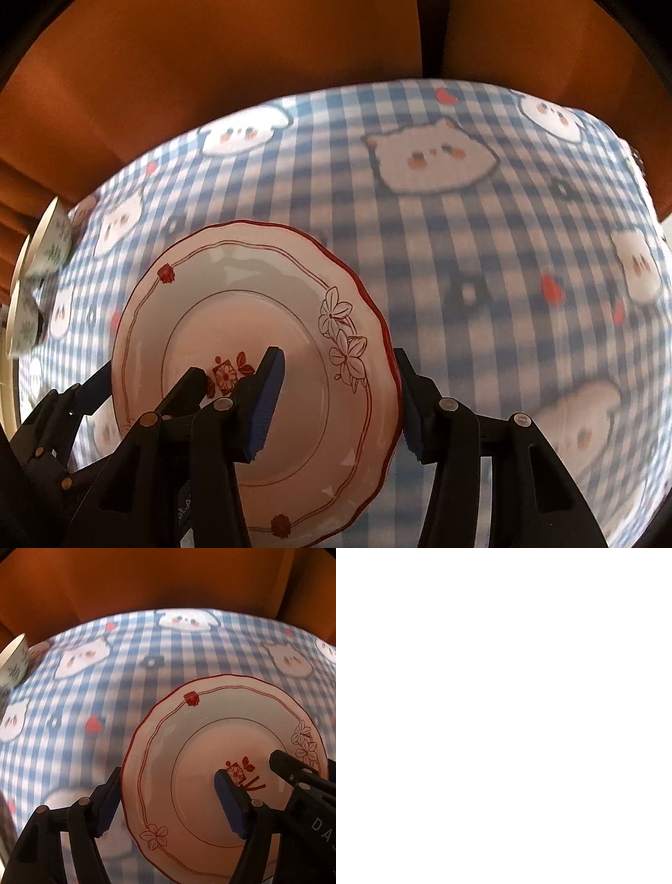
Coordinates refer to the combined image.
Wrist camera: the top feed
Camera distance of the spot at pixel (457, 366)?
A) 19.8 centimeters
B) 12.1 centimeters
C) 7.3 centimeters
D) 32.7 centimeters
B
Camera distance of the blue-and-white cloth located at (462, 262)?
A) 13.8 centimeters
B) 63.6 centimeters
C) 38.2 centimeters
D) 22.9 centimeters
A
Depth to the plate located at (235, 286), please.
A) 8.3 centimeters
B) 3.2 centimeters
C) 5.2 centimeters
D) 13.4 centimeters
D
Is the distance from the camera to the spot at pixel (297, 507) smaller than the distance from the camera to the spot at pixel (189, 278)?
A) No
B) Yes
B
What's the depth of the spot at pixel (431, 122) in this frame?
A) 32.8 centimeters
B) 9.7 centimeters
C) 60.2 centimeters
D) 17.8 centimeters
D
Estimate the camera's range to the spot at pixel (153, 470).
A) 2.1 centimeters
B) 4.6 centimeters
B
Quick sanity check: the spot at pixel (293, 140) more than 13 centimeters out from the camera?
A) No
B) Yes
B
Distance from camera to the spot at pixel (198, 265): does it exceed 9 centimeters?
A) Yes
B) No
A
